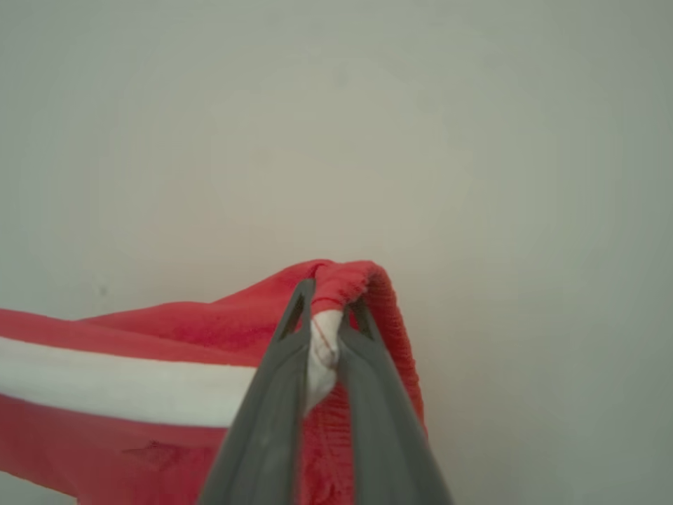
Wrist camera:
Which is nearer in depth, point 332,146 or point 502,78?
point 502,78
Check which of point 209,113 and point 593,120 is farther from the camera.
point 209,113
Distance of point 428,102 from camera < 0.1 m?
no
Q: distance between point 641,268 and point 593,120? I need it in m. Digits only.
0.091
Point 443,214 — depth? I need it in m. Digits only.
0.216
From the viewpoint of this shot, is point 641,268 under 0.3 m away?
yes
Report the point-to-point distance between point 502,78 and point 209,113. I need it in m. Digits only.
0.183
